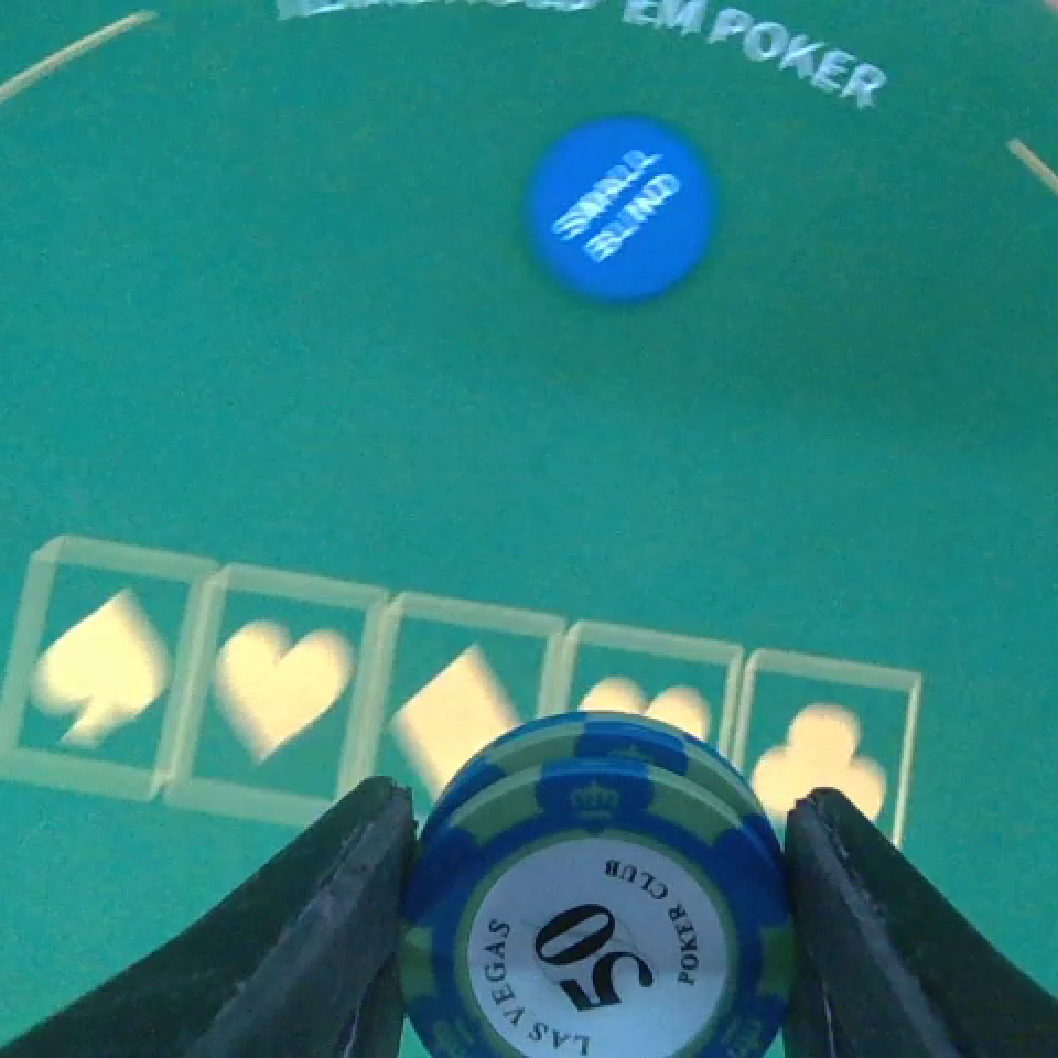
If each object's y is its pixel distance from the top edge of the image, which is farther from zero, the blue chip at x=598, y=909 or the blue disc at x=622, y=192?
The blue chip.
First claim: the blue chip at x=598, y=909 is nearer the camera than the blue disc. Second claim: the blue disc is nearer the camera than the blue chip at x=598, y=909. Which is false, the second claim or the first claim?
The second claim.
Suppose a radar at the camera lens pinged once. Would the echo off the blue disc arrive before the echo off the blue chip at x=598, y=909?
No.
